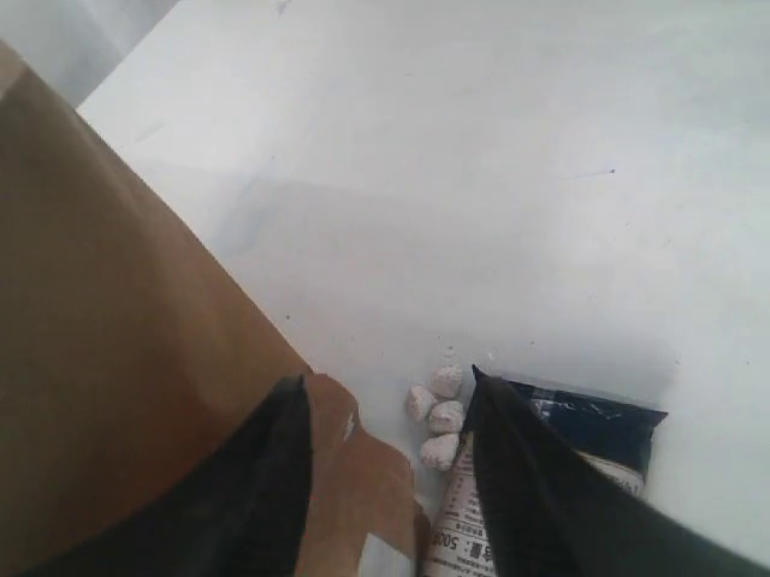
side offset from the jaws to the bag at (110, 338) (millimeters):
left by 67
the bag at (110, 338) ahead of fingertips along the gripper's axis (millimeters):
26
